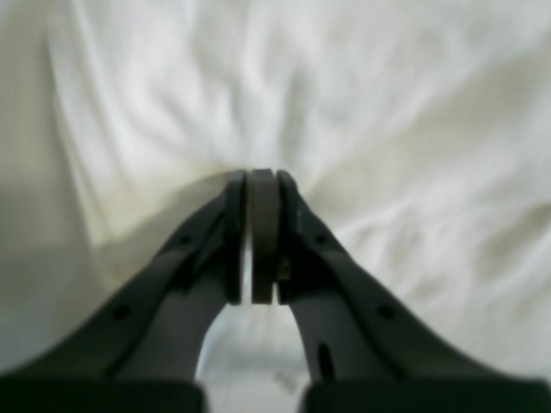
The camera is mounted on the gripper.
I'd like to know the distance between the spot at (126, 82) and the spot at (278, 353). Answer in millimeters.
129
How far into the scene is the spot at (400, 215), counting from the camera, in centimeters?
12.1
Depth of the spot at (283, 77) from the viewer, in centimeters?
11.5
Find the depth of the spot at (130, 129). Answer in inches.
4.8
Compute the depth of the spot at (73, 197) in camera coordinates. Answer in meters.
0.129
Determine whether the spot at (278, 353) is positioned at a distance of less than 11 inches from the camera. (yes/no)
Yes
